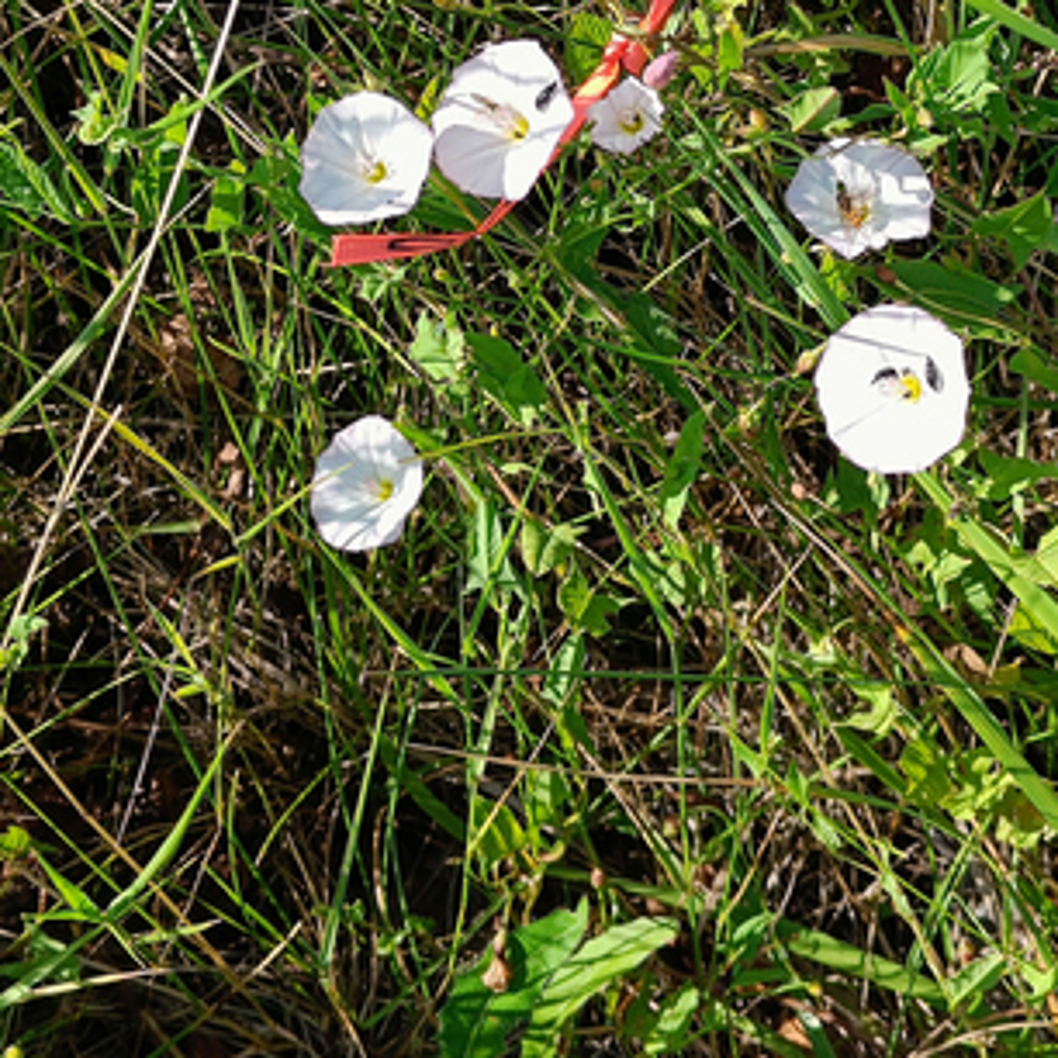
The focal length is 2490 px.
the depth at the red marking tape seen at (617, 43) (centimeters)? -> 39 cm
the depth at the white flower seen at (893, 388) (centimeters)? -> 40 cm
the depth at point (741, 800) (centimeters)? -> 42 cm
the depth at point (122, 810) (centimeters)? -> 45 cm
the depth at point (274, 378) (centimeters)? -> 44 cm
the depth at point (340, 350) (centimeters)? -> 45 cm
